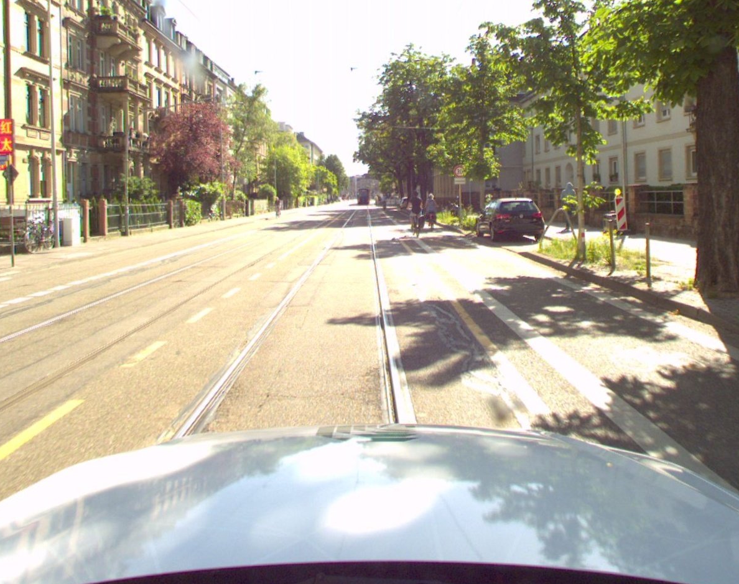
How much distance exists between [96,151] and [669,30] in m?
35.7

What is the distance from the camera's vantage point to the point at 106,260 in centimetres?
1551

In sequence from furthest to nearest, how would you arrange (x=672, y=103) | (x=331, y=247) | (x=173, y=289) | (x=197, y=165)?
(x=197, y=165) > (x=331, y=247) > (x=173, y=289) > (x=672, y=103)

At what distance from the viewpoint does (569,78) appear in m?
12.9

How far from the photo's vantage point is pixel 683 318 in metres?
7.38

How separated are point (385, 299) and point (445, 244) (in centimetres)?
1065

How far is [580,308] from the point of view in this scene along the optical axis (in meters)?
8.07

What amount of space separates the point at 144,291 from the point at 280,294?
2.40m

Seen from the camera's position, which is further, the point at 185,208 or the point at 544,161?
the point at 544,161

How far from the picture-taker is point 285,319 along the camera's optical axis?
747 cm

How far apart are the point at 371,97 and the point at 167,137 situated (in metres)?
18.2

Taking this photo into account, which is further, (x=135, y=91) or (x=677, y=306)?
(x=135, y=91)

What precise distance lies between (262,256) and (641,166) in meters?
25.7

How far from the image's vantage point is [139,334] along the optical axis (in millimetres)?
6836

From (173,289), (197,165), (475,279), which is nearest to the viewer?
(173,289)

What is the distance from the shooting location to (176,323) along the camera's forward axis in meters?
7.30

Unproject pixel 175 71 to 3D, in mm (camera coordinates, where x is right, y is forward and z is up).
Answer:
(-17568, 51493, 19487)

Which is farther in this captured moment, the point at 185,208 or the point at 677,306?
the point at 185,208

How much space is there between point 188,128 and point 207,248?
1037 inches

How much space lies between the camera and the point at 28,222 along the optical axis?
62.9 feet

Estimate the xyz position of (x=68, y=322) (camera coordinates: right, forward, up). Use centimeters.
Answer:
(-374, 753, -35)

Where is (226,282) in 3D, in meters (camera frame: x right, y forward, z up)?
(-2.56, 10.78, 0.20)

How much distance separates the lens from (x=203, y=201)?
4001 centimetres
